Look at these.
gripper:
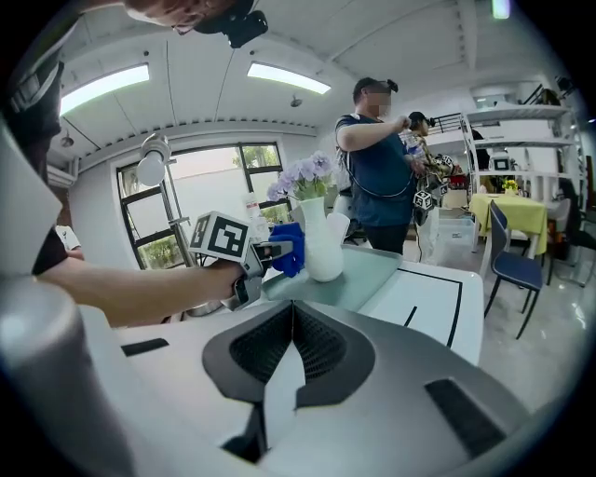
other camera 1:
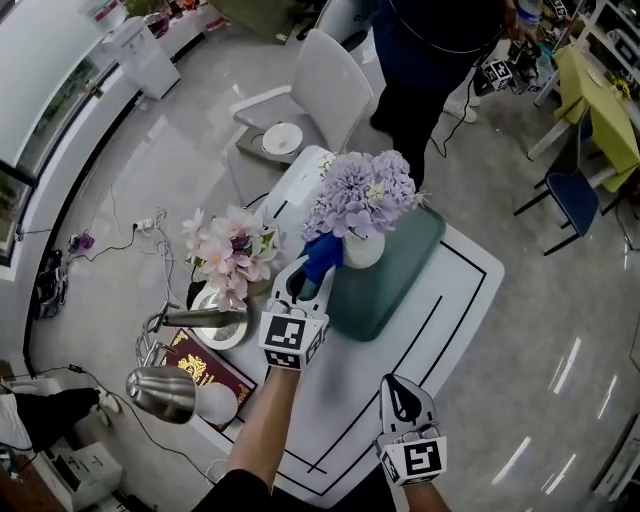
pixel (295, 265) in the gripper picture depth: 13.2 in
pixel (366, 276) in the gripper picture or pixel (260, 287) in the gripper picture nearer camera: pixel (260, 287) in the gripper picture
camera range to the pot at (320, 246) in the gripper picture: 12.8 in
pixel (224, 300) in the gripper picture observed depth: 9.0 in
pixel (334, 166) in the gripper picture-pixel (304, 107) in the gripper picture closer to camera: pixel (334, 166) in the gripper picture
